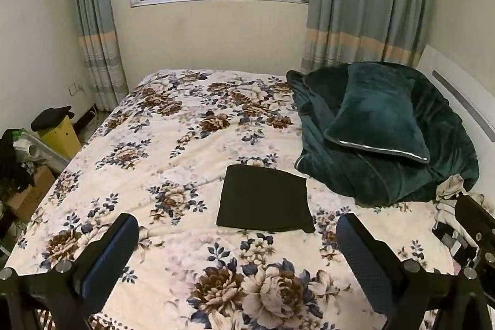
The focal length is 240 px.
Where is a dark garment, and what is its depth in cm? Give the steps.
Location: (258, 197)
Endpoints: (220, 194), (307, 204)
Apparent size = √((307 - 220)² + (204 - 194)²) = 88 px
Physical size ≈ 25.3 cm
Depth = focal length × physical size / apparent size = 240 × 25.3 / 88 = 69.0 cm
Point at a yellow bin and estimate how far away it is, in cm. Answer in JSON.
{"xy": [62, 138], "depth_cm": 115.4}
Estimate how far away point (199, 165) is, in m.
0.77
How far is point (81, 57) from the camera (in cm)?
141.0
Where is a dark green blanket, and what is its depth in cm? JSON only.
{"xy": [376, 179], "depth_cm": 60.0}
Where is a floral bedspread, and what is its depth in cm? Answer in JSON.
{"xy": [256, 307], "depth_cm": 44.3}
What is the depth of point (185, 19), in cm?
128.8
